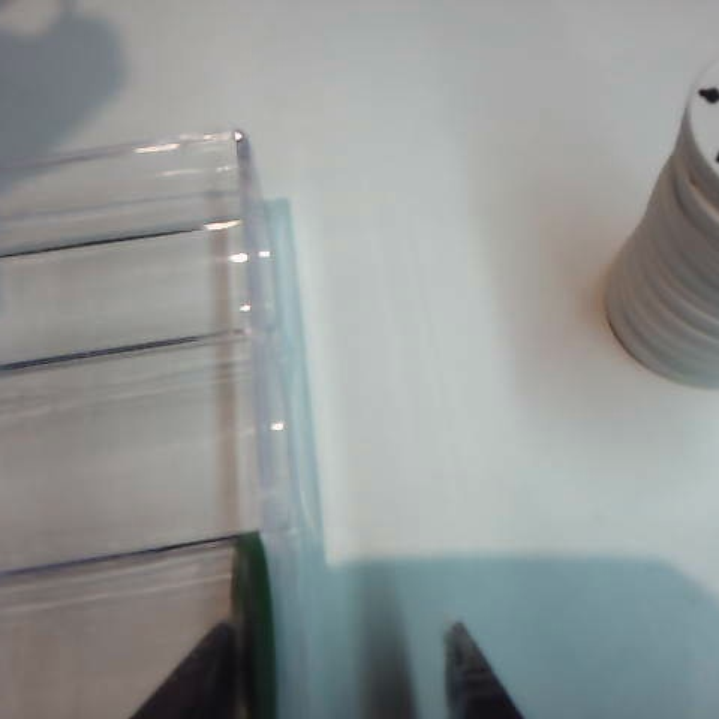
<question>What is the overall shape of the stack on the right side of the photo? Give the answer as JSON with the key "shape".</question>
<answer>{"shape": "cylinder"}</answer>
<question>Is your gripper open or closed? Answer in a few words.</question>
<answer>It is open.</answer>
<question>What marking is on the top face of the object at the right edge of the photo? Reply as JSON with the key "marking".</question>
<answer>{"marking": "black marks on white"}</answer>
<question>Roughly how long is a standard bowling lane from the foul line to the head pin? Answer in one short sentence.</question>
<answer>It is about 18 metres (60 feet) long.</answer>
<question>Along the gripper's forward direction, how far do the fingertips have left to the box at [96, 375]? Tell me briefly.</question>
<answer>6.0 cm in the pointing direction.</answer>
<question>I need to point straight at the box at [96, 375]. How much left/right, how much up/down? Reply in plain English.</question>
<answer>5.9 cm to the left and 0.2 cm up to line up with the box at [96, 375].</answer>
